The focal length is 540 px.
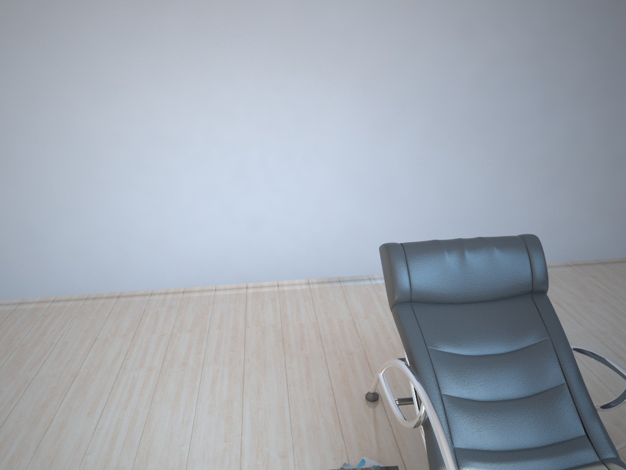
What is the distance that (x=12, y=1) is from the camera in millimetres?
3511

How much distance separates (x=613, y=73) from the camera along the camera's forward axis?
406 cm

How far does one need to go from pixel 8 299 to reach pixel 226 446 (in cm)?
252

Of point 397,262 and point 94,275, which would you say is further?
point 94,275

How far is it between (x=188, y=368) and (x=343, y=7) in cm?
259

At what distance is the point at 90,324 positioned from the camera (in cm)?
385

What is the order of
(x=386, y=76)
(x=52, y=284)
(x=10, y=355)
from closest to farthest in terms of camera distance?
(x=10, y=355) < (x=386, y=76) < (x=52, y=284)

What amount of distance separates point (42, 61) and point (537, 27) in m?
3.45

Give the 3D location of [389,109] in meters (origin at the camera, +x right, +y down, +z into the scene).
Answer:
(0.56, -0.92, 3.98)

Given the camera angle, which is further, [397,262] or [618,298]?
[618,298]

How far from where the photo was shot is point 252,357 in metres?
3.38

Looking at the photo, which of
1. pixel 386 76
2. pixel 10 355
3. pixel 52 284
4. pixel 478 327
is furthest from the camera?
pixel 52 284

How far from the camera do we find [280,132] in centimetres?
396

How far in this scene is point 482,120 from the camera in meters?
4.08

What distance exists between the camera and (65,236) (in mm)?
4057

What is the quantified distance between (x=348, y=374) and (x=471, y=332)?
104 centimetres

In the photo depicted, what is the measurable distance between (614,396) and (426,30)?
261 cm

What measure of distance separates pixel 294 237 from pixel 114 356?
1.57 m

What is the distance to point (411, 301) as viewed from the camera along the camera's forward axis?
7.93 feet

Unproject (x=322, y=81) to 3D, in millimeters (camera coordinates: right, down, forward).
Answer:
(68, -1093, 3871)

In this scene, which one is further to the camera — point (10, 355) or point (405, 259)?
point (10, 355)

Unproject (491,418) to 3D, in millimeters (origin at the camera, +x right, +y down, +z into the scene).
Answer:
(695, 714, 2106)

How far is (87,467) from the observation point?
2527mm
